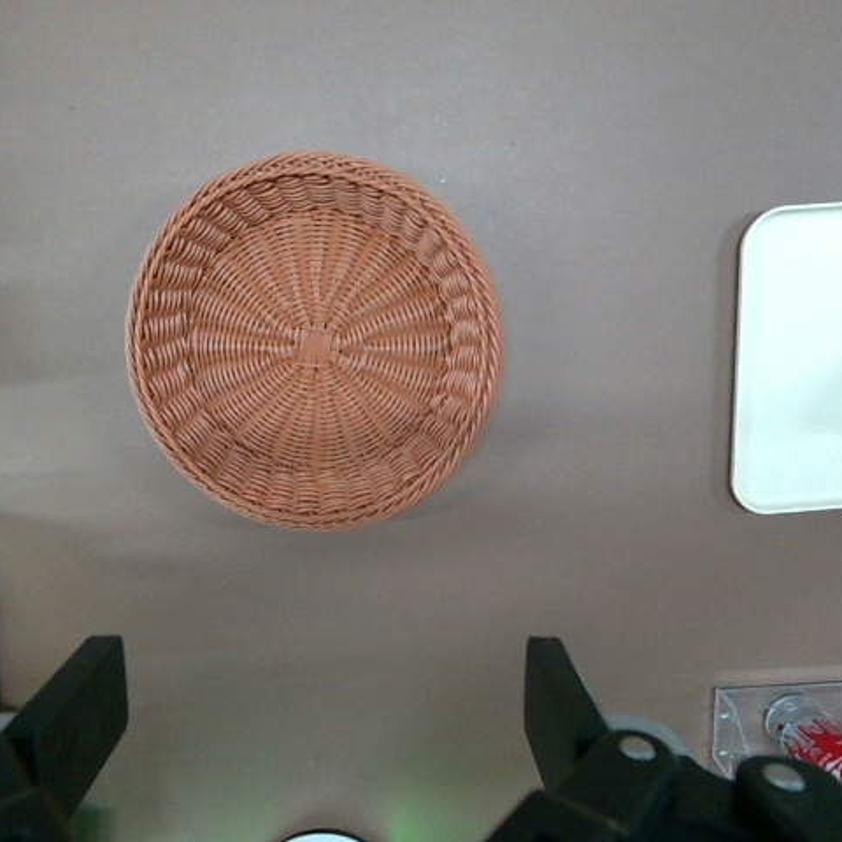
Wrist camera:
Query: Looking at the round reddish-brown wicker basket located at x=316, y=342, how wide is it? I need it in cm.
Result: Roughly 28.7 centimetres.
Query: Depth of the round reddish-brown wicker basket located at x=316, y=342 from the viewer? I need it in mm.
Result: Roughly 566 millimetres.
